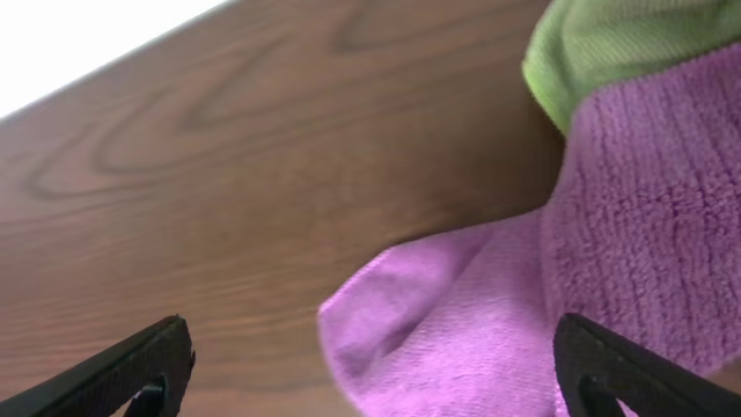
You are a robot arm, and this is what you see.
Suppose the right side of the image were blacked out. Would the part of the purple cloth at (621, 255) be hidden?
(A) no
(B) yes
B
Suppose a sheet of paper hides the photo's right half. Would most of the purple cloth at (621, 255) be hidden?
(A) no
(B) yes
B
